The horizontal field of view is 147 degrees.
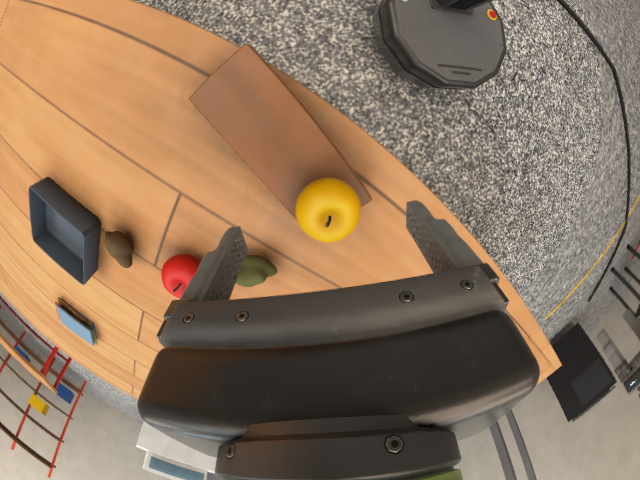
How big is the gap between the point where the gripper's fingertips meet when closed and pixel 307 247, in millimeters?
131

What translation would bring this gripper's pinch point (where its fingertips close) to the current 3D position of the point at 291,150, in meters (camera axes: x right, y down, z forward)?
(-0.027, -0.067, 0.037)

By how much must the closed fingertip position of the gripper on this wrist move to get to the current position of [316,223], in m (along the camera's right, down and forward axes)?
(-0.005, -0.004, 0.031)

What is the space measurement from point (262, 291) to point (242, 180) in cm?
15.5

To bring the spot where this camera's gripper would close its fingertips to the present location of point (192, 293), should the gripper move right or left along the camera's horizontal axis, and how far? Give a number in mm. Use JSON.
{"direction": "left", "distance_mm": 63}

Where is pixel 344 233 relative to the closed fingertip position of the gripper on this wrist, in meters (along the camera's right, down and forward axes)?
(0.017, 0.004, 0.038)

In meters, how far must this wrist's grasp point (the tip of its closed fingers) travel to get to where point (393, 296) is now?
0.098

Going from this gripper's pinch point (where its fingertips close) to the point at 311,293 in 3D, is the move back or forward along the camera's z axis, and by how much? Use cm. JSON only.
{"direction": "back", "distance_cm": 8.6}

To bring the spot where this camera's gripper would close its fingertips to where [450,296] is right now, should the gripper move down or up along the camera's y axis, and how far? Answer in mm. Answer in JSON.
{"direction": "down", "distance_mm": 26}

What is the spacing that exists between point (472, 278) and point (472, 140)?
130.0 cm

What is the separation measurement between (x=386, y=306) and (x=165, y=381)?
6.7cm

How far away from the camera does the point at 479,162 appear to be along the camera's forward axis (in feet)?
3.548

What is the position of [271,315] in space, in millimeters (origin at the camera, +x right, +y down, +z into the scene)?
(-15, 23, 72)

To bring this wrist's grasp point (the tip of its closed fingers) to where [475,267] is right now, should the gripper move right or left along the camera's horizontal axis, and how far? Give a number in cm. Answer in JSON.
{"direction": "right", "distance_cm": 5.0}

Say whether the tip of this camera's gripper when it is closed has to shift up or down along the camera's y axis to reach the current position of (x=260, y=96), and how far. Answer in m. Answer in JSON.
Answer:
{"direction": "up", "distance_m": 0.107}

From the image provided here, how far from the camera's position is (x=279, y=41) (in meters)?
0.800

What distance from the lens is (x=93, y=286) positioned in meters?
0.329

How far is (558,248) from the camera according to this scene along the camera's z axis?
140.3 centimetres

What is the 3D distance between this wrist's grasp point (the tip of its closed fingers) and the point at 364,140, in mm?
118

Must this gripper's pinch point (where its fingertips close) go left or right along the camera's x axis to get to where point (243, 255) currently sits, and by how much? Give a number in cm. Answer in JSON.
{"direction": "left", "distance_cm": 5.3}
